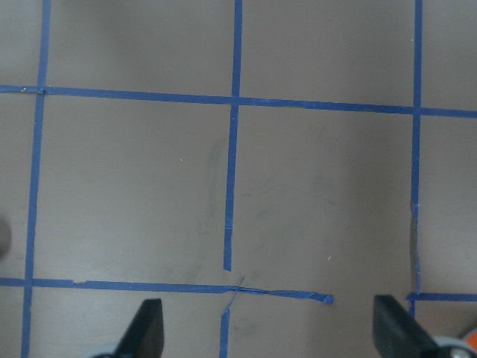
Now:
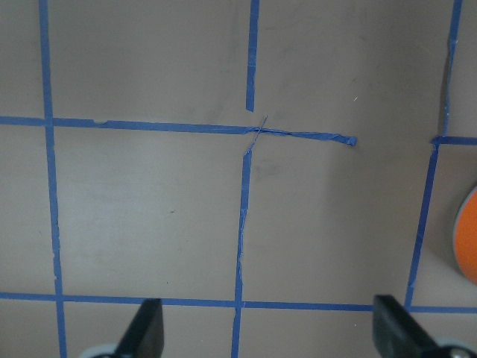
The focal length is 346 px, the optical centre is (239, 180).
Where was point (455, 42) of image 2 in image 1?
[417, 205]
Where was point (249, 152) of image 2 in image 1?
[227, 311]
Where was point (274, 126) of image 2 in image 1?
[251, 285]
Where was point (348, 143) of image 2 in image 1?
[325, 301]
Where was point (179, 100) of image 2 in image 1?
[158, 261]
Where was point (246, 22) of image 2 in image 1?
[223, 190]
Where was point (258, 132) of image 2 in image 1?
[235, 291]
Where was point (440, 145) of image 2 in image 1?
[416, 302]
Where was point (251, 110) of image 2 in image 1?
[228, 269]
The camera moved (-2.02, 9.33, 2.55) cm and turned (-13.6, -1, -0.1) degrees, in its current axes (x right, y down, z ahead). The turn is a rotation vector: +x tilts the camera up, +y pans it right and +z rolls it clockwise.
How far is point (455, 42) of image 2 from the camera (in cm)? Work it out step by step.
Same point in image 1: (417, 205)
Lens distortion: small
With the camera's turn undone = (417, 205) rotated by (13.6, 1, 0.1) degrees = (427, 122)
Shift in y = 122 − 42 = 80 px
Pixels from centre = 122 − 180 = -58 px
Depth = (focal length × move down − pixels from centre × move ahead) ÷ shift = (346 × 9.33 − (-58) × 2.55) ÷ 80 = (3228.18 − (-147.9)) ÷ 80 = 3376.08 ÷ 80 = 42.2 cm
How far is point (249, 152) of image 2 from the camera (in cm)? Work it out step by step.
Same point in image 1: (227, 311)
Lens distortion: small
With the camera's turn undone = (227, 311) rotated by (13.6, 1, 0.1) degrees = (233, 223)
Shift in y = 223 − 152 = 71 px
Pixels from centre = 223 − 180 = 43 px
Depth = (focal length × move down − pixels from centre × move ahead) ÷ shift = (346 × 9.33 − 43 × 2.55) ÷ 71 = (3228.18 − 109.65) ÷ 71 = 3118.53 ÷ 71 = 43.9 cm
